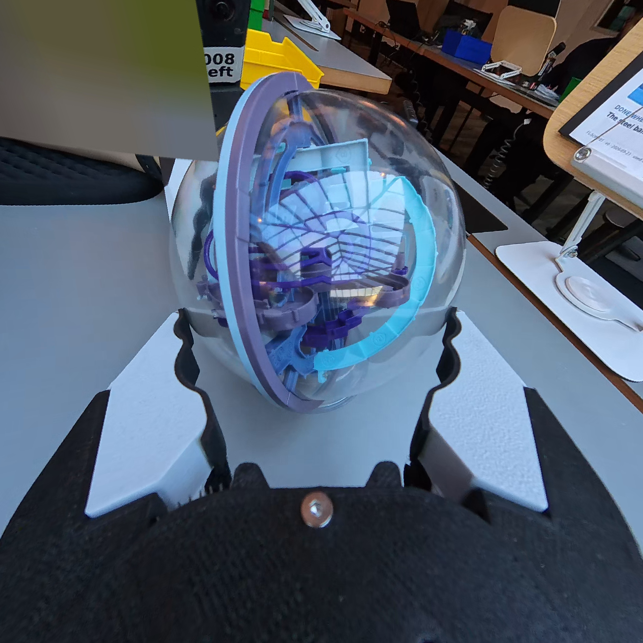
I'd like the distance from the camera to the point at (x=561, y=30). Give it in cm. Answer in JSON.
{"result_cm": 333.5}
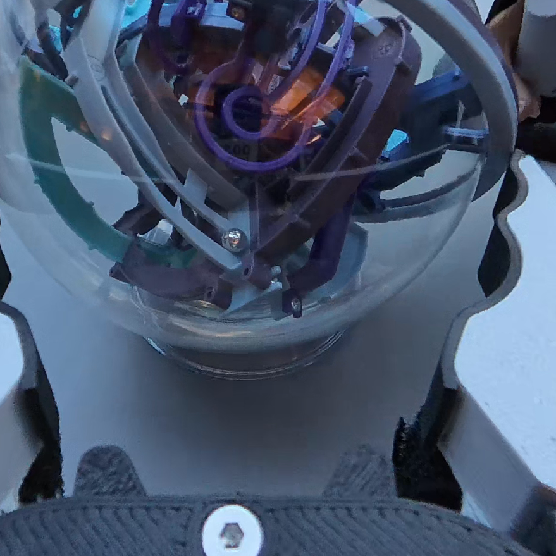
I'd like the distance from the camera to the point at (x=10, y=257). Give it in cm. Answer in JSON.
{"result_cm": 24.3}
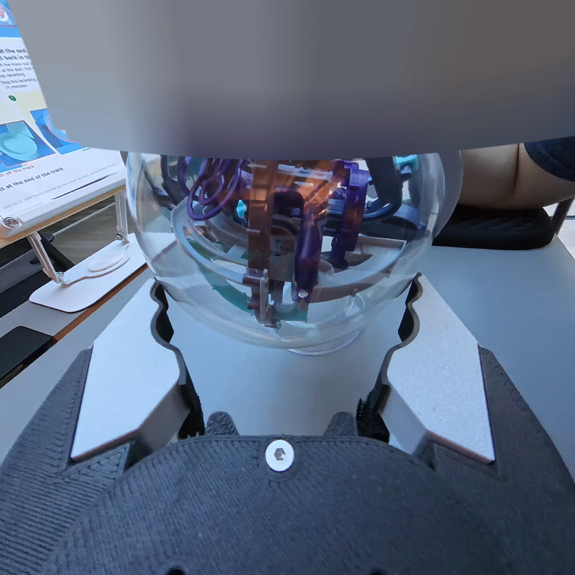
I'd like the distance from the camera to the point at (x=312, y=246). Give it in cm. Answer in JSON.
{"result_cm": 8.3}
